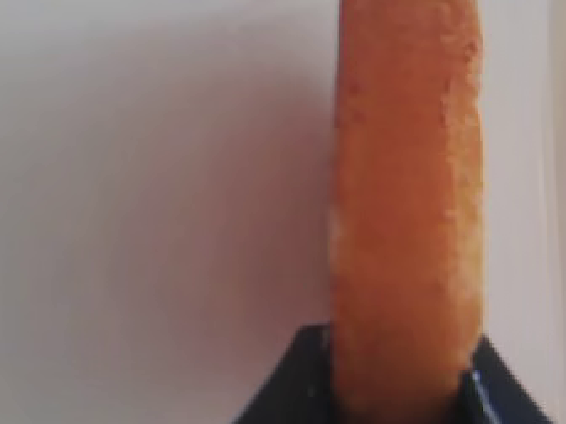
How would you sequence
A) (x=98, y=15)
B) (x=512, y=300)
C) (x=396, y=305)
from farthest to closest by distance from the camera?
(x=512, y=300) → (x=98, y=15) → (x=396, y=305)

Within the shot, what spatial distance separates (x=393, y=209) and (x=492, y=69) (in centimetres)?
12.4

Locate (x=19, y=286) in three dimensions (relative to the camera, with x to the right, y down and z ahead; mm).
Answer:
(-42, 12, 141)

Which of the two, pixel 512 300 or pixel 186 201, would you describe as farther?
pixel 512 300

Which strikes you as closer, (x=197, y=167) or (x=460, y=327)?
(x=460, y=327)

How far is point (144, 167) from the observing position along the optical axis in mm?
151

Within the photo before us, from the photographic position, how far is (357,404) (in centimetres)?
9.5

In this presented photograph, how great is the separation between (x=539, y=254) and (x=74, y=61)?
0.139 metres

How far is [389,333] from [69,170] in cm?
7.3

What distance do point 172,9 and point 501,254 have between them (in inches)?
4.37

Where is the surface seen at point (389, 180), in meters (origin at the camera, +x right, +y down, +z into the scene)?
(0.012, -0.003, 0.090)

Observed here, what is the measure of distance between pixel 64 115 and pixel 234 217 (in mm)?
38

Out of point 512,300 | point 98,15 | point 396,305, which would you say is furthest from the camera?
point 512,300

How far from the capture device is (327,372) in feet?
0.334

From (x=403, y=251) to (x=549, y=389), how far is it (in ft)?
0.542

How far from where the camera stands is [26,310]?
0.467 feet

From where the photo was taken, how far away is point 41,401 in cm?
14.6

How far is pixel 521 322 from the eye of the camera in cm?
22.3

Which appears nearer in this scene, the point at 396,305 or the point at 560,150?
the point at 396,305

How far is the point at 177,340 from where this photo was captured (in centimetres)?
15.9

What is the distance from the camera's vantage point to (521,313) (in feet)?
0.729

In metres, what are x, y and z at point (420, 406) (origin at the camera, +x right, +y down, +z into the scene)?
(0.016, 0.022, 0.094)

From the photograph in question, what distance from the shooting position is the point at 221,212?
0.530ft
